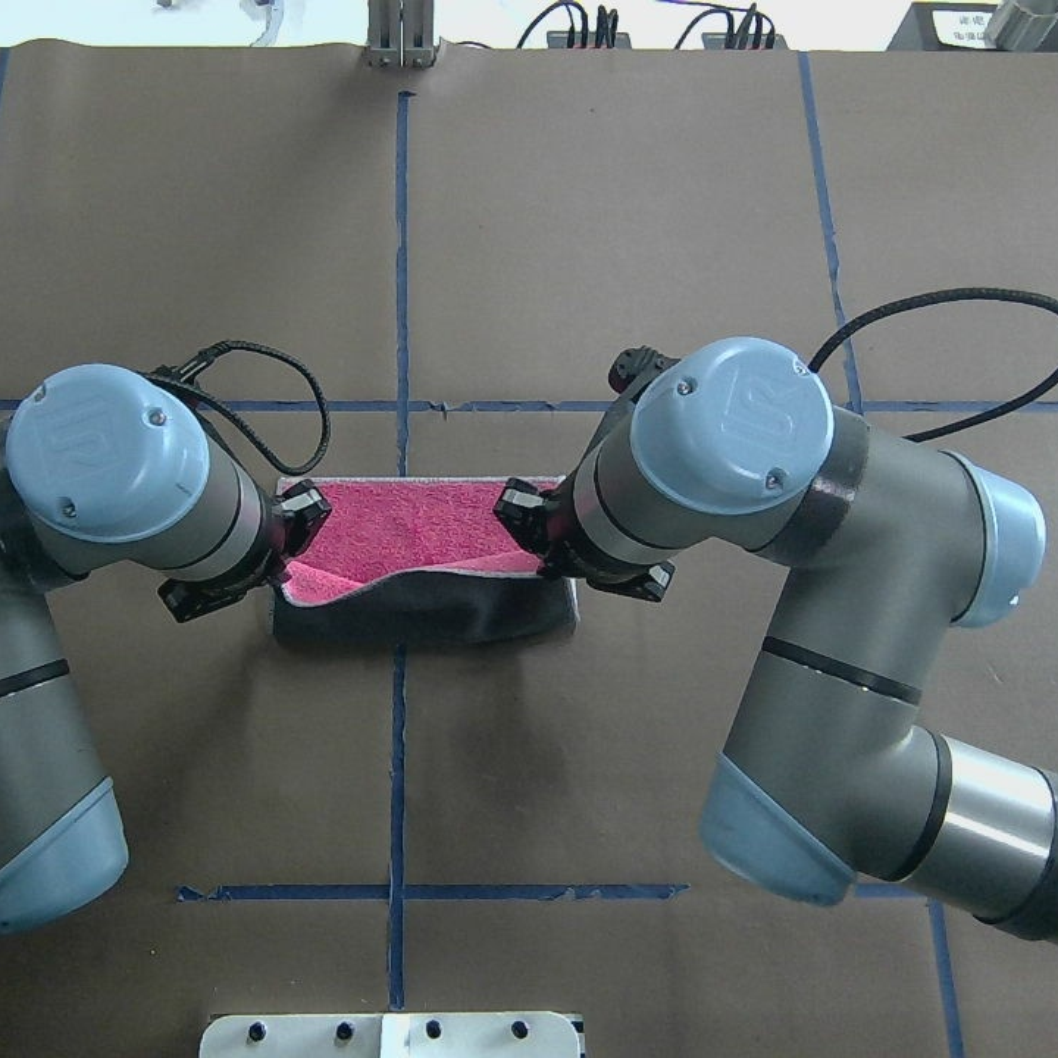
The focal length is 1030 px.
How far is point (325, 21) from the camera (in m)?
1.195
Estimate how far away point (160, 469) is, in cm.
43.6
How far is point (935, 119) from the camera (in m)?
1.018
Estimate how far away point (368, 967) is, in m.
0.737
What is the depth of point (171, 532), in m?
0.484
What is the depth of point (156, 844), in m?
0.767
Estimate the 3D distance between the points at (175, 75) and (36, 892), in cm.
83.7
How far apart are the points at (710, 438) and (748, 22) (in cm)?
89.1
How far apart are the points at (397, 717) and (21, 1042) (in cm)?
34.5
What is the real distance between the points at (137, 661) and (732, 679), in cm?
47.4
